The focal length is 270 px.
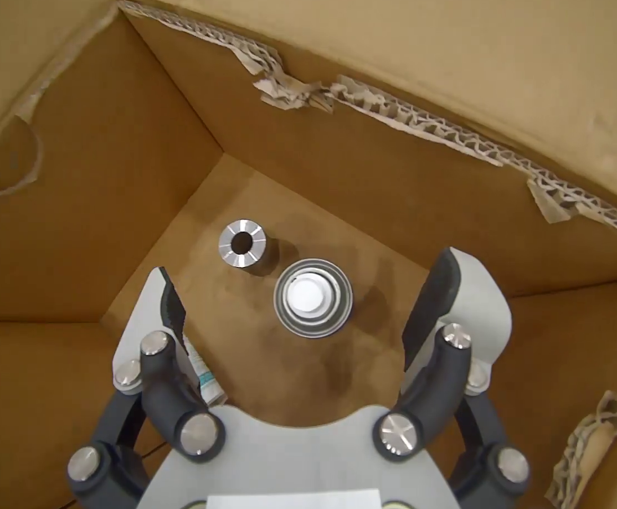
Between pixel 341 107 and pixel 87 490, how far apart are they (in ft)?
0.522

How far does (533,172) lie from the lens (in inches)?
3.74

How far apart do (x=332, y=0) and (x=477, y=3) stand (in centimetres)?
6.2

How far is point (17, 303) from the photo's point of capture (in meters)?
0.195

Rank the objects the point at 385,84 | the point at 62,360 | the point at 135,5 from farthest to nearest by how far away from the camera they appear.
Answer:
the point at 62,360 > the point at 135,5 > the point at 385,84

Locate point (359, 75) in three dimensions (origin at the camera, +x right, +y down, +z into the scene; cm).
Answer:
(2.1, -7.4, 10.6)

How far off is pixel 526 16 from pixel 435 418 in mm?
146

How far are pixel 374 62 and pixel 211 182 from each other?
0.231 m

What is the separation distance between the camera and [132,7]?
0.146 meters

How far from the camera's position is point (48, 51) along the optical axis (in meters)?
0.144

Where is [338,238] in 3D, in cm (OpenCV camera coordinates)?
(2.8, -1.2, 26.2)

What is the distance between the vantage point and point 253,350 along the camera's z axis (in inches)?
9.91

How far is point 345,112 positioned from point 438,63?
0.045 meters

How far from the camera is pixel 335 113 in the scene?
0.131m

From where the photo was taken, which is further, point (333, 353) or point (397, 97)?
point (333, 353)

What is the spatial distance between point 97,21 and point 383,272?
279 millimetres

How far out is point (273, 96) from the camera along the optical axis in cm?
13.2

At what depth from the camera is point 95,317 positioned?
26.7 cm

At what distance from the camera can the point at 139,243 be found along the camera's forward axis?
0.877ft

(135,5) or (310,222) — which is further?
(310,222)

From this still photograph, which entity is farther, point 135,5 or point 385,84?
point 135,5

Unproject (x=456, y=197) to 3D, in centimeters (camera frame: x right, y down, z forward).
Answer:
(7.6, -2.8, 13.5)

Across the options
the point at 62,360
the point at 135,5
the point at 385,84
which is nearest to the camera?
the point at 385,84
